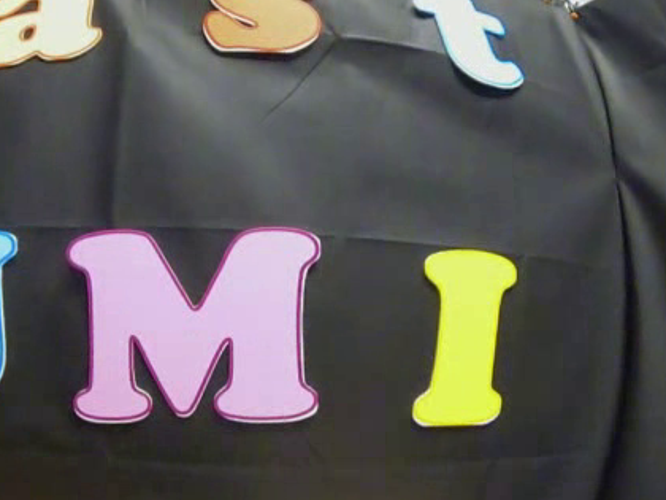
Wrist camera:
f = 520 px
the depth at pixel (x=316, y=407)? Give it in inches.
About 23.5 in from the camera.
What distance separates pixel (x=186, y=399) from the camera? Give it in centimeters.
I'd estimate 56.5 cm.
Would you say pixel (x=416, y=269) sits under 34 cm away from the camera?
No
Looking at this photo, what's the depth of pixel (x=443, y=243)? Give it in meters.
The camera is 0.651 m from pixel (x=443, y=243).
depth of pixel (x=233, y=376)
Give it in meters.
That's 0.579 m.
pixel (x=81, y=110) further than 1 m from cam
No
